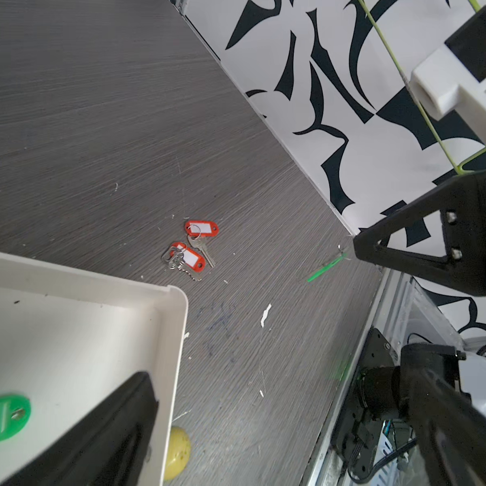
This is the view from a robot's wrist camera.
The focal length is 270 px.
which way to nudge the arm for the labelled tag at [198, 228], left or right
left
In the direction the gripper is pointing, how far off is the labelled tag at [198, 228]? Measure in cm. Digits only.
27.7
